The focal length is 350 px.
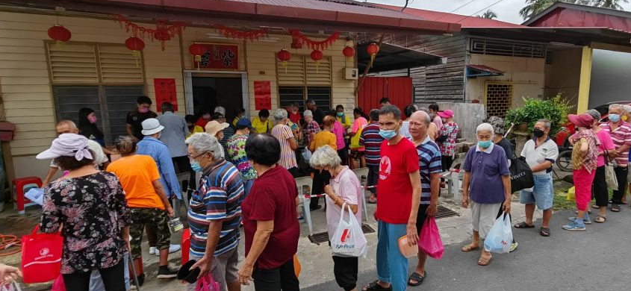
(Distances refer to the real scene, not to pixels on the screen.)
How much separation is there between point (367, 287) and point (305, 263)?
948 mm

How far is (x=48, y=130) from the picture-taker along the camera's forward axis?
271 inches

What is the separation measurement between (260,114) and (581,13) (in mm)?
15502

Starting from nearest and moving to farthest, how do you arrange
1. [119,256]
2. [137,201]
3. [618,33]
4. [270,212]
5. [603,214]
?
1. [270,212]
2. [119,256]
3. [137,201]
4. [603,214]
5. [618,33]

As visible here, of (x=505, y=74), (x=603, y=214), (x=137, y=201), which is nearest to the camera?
(x=137, y=201)

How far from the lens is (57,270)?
2605 millimetres

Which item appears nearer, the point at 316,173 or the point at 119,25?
the point at 316,173

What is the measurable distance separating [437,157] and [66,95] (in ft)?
22.5

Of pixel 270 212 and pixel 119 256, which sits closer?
pixel 270 212

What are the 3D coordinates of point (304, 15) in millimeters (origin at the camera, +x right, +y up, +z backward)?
(-140, 1999, -5455)

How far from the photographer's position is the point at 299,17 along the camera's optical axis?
17.8 ft

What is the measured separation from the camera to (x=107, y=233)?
268cm

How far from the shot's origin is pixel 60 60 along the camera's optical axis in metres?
6.84

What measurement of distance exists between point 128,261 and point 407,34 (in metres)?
5.66

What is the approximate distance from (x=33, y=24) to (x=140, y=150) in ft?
13.8

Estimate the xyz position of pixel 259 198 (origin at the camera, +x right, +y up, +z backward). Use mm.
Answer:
(-349, -342, -2327)

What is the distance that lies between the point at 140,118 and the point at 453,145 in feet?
18.8

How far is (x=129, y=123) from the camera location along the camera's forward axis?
21.9ft

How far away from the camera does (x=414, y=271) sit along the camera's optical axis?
3655 mm

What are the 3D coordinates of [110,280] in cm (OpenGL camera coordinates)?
(-147, -98, -272)

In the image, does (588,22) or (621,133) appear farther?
(588,22)

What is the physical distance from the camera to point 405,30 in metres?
6.24

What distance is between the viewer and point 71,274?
2.62 m
